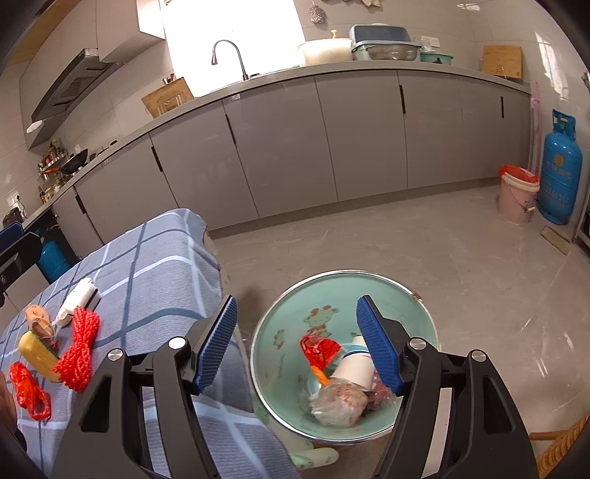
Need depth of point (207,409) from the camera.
I'd estimate 4.8 inches.

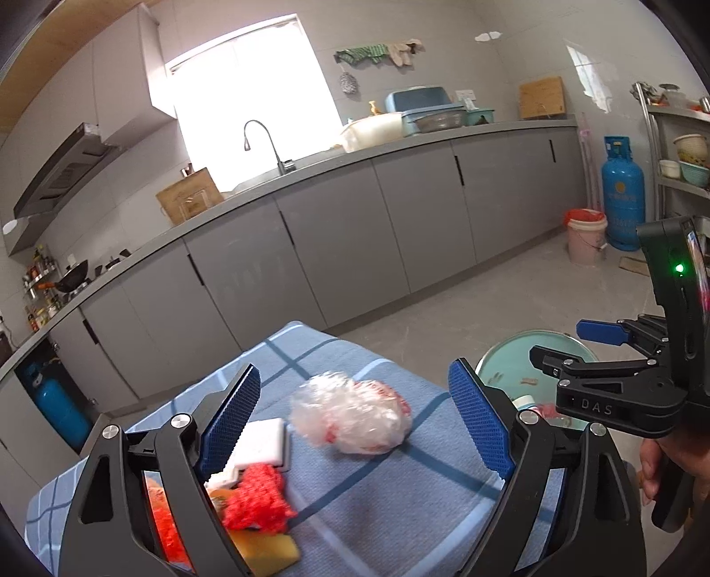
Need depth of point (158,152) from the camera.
I'd estimate 48.6 inches.

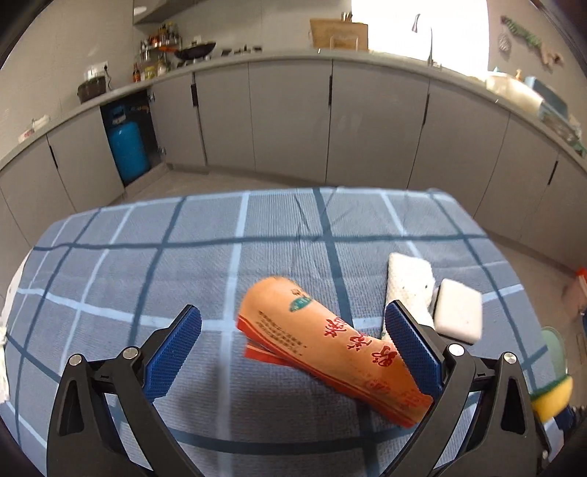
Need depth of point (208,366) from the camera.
I'd estimate 6.1 inches.

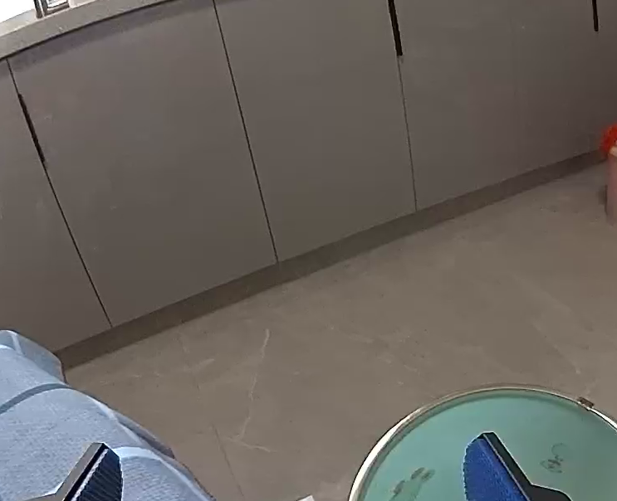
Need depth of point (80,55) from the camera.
I'd estimate 34.8 inches.

